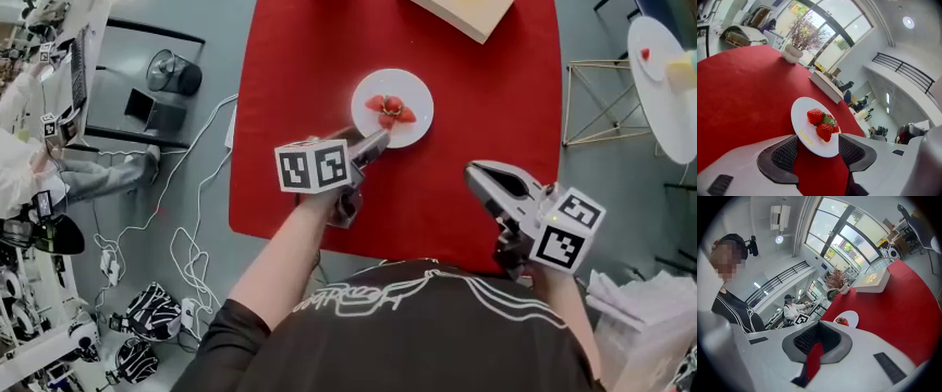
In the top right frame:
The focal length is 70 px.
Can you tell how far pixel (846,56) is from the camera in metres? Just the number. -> 2.93
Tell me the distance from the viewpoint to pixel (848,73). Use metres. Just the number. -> 3.49
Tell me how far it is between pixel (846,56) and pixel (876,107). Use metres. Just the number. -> 4.01
